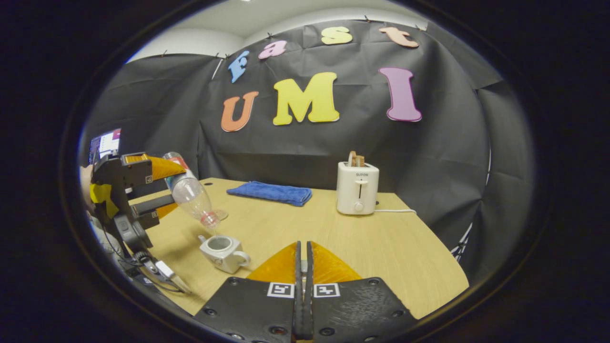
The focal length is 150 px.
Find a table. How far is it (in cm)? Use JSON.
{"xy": [381, 247], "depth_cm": 26.8}
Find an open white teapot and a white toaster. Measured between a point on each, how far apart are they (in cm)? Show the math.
Open white teapot: at (222, 252), depth ~ 17.5 cm
White toaster: at (357, 187), depth ~ 42.2 cm
Difference in the image plane ~ 29.1 cm
Depth difference = 42.2 - 17.5 = 24.7 cm
Straight-line distance = sqrt(difference in the image plane**2 + depth difference**2) = sqrt(29.1**2 + 24.7**2) = 38.2 cm
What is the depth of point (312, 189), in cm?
74.7
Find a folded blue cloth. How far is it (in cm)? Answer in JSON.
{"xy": [269, 192], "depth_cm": 61.0}
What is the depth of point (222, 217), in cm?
40.0
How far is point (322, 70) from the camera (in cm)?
60.7
